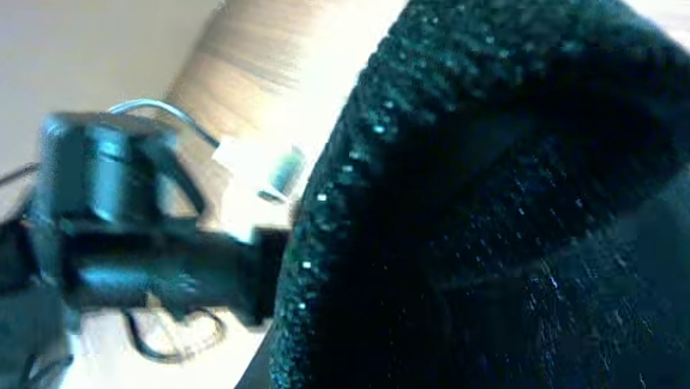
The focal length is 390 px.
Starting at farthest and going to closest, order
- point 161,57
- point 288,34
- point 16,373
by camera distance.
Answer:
point 161,57 → point 288,34 → point 16,373

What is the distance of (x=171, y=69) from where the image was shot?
26.70 inches

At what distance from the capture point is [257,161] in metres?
0.282

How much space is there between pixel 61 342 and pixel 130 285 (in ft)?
0.145

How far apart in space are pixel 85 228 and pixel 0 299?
0.160 ft

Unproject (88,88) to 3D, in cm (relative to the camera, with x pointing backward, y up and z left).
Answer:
(-60.8, 17.4, 42.0)

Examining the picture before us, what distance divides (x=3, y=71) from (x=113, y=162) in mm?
513

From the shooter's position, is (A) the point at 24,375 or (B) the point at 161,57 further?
(B) the point at 161,57

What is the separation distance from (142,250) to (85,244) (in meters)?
0.030

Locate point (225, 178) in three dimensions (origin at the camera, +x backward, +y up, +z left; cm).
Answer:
(-51.6, 2.2, 16.1)

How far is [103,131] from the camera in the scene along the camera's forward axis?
200 millimetres

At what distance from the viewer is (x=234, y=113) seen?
0.548 meters

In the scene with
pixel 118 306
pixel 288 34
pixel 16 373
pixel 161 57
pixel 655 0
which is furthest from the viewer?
pixel 161 57

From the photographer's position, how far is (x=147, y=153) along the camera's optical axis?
8.31 inches

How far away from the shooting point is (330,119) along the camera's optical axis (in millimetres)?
437

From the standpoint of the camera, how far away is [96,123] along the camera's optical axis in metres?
0.203

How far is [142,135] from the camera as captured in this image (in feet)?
0.685

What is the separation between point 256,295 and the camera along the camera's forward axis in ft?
0.818

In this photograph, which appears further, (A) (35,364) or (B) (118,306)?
(B) (118,306)

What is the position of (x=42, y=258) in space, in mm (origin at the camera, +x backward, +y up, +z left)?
(-201, -35, 163)

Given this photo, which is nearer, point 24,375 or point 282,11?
point 24,375

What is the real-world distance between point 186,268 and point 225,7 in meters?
0.574

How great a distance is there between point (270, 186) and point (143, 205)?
0.089 meters
